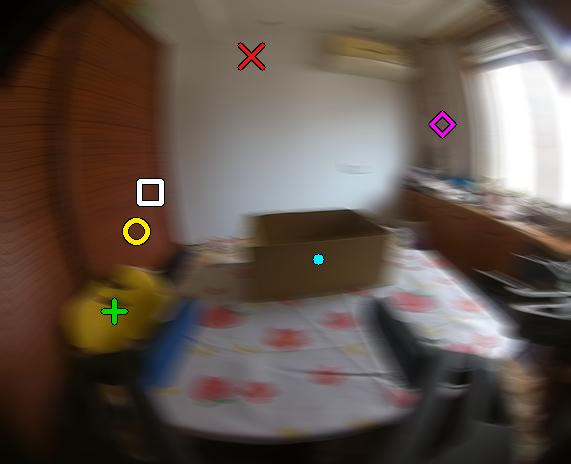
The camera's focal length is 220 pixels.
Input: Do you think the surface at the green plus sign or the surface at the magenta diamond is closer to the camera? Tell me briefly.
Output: The surface at the green plus sign is nearer the lens.
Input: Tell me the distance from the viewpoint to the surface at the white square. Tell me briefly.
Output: Around 925 millimeters.
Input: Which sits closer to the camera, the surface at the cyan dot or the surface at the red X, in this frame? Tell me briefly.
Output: It looks like the surface at the cyan dot is nearer.
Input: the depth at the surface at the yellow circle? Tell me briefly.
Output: The surface at the yellow circle sits about 802 millimeters away.
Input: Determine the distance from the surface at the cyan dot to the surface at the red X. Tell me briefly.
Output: Straight line: 2216 millimeters.
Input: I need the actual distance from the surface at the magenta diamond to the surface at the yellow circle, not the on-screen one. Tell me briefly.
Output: ~2483 millimeters
